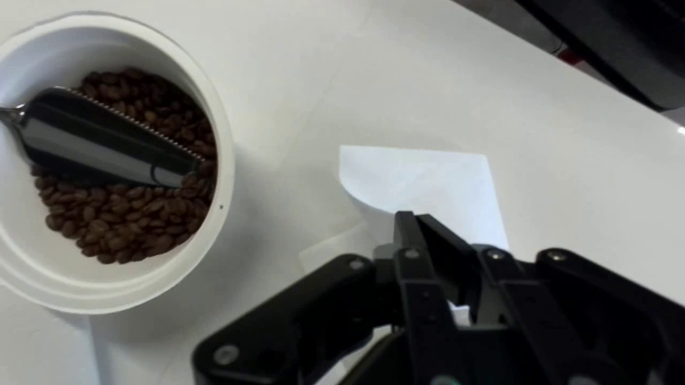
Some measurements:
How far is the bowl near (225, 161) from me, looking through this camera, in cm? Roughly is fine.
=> 20 centimeters
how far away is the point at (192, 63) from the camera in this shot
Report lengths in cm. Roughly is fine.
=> 20 centimeters
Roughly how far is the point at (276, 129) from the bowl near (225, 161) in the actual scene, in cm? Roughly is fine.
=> 6 centimeters
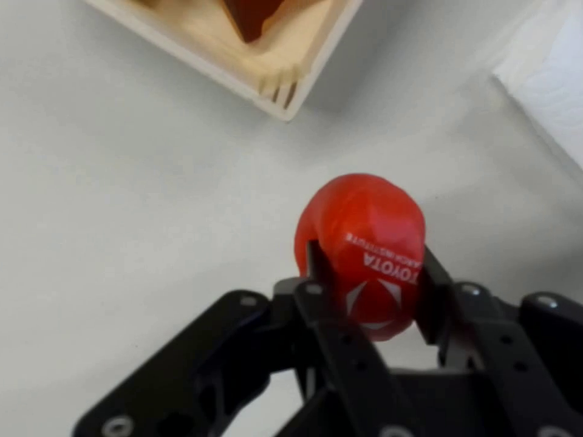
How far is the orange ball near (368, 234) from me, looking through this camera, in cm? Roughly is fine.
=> 14 centimeters
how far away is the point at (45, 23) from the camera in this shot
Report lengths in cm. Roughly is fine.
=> 22 centimeters
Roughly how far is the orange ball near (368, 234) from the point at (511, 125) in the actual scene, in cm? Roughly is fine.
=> 16 centimeters
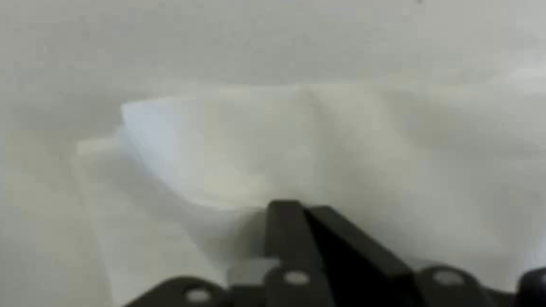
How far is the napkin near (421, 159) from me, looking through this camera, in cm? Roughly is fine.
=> 17 centimeters
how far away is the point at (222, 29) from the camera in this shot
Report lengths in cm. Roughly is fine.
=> 16 centimeters
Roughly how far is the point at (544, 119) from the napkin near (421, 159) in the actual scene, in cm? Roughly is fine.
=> 3 centimeters
